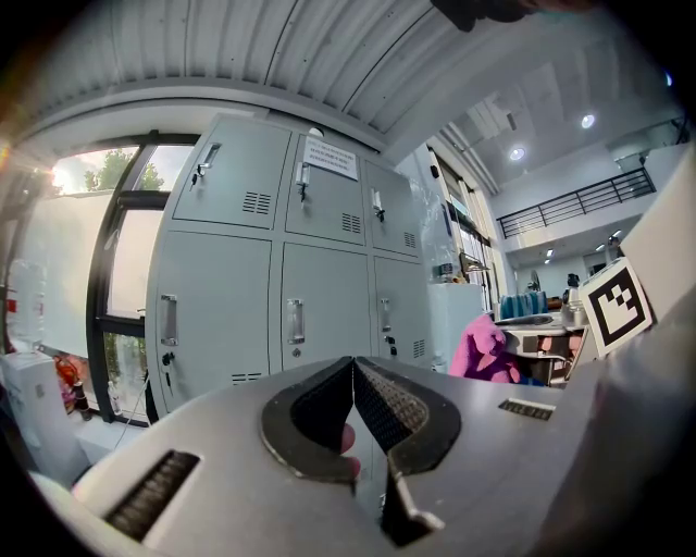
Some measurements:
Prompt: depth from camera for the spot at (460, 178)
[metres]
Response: 4.146m

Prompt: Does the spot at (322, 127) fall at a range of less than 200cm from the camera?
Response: Yes

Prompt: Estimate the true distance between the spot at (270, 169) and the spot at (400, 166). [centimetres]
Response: 174.2cm

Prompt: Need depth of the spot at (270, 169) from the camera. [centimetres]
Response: 40.8cm

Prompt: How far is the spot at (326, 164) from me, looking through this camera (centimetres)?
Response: 51.1cm

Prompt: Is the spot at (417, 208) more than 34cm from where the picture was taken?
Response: Yes

